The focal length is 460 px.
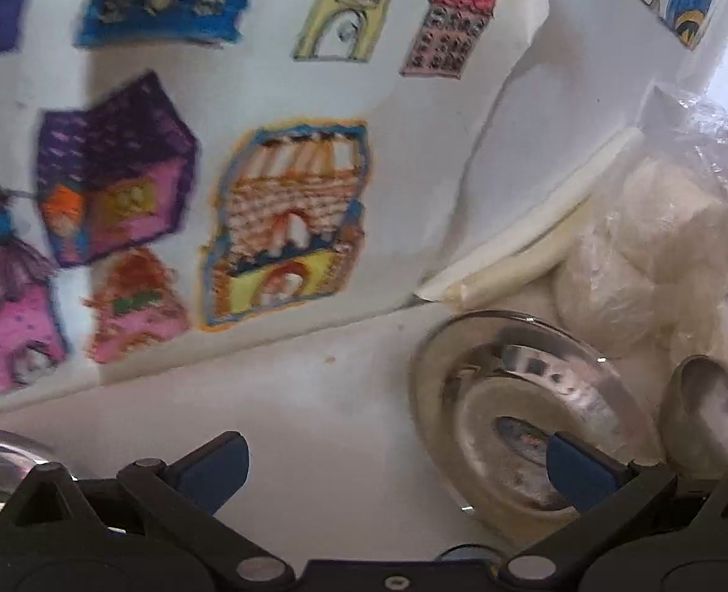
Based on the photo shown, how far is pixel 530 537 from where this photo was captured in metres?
0.183

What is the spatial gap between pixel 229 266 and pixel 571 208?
0.238 m

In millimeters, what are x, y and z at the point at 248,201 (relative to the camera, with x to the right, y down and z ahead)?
(-47, -39, 183)

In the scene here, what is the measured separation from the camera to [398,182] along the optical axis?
224mm

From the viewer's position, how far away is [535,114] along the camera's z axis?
9.70 inches

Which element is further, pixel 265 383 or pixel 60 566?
pixel 265 383

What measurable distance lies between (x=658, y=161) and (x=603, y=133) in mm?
61

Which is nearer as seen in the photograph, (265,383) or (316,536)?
(316,536)

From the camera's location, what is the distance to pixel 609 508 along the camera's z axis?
0.228ft

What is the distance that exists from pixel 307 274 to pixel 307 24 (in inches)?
4.67

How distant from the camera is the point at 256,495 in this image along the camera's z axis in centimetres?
17.3

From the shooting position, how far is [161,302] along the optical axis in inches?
7.35

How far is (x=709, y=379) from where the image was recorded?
24.5 centimetres

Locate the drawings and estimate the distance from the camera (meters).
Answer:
[281,220], 0.198 meters

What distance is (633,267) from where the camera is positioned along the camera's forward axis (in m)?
0.260

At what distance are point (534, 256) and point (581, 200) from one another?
5.8 cm

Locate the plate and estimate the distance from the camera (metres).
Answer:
(522, 418), 0.242 metres

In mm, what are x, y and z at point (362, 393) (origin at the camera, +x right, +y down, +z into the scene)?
(-1, 48, 225)

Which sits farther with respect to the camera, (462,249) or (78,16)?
(462,249)
